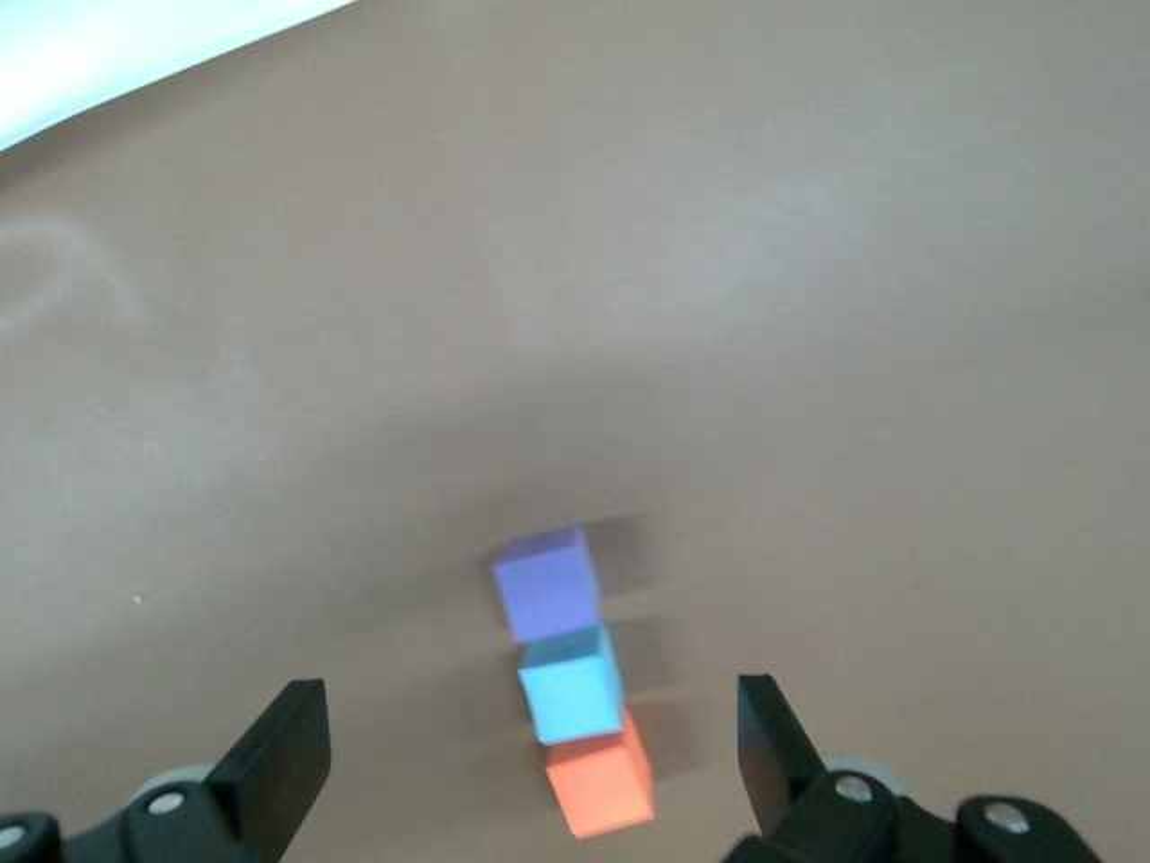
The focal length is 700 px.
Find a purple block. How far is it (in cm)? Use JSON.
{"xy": [543, 583], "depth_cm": 49.6}
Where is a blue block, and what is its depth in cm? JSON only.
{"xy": [572, 684], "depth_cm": 31.4}
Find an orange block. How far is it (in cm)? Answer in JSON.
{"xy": [602, 788], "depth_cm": 51.4}
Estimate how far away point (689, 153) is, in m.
0.498
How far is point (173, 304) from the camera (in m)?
0.542
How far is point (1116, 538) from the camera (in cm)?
51.9
